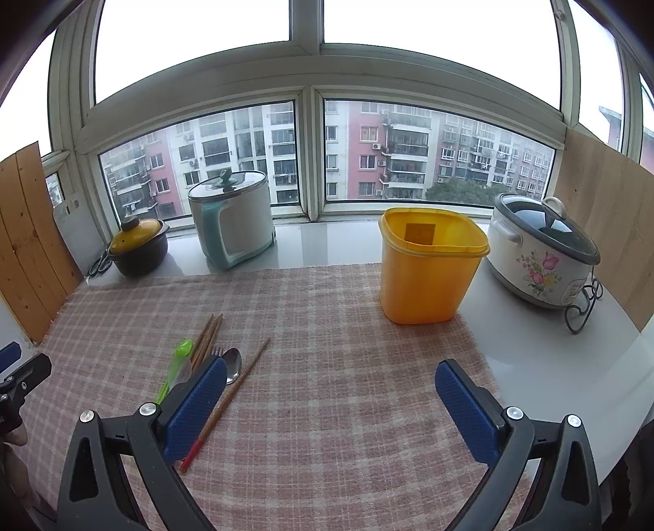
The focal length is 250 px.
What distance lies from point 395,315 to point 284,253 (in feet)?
0.896

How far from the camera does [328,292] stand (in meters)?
0.418

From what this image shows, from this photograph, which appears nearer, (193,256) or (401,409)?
(401,409)

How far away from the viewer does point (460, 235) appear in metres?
0.347

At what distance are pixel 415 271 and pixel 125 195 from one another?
83.3 cm

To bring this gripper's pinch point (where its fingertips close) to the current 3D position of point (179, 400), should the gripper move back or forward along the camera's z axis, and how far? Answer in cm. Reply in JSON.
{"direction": "back", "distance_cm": 5.6}

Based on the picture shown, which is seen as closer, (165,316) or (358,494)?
(358,494)

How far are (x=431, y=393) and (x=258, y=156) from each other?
0.627m

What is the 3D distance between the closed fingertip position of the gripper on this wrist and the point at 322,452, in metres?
0.169

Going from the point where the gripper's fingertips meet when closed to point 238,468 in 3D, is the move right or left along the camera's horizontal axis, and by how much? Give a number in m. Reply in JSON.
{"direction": "left", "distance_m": 0.098}

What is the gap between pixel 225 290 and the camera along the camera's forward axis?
42.3 centimetres

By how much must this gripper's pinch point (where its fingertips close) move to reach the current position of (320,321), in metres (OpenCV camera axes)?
(-0.014, 0.018, 0.239)

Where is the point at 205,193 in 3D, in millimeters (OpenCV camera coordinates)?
(-234, -172, 415)

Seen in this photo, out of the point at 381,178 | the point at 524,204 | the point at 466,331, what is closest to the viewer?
the point at 466,331

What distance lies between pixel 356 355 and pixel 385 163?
1.686ft

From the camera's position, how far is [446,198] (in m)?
0.678

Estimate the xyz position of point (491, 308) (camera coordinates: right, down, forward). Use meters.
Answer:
(0.287, 0.043, 0.379)

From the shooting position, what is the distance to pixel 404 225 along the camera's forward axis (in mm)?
358

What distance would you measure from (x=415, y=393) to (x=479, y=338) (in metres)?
0.147

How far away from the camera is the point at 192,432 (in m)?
0.072

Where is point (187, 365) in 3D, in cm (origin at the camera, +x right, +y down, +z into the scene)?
(-19.1, 11.1, 29.1)

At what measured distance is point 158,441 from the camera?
0.056 meters

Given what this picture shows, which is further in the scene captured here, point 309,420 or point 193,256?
point 193,256

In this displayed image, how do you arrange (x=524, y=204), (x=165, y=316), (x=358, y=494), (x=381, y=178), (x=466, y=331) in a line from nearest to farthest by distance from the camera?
1. (x=358, y=494)
2. (x=466, y=331)
3. (x=165, y=316)
4. (x=524, y=204)
5. (x=381, y=178)

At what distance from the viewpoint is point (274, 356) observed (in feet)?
1.055

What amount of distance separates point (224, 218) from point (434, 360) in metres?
0.405

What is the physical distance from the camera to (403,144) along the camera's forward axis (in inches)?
22.45
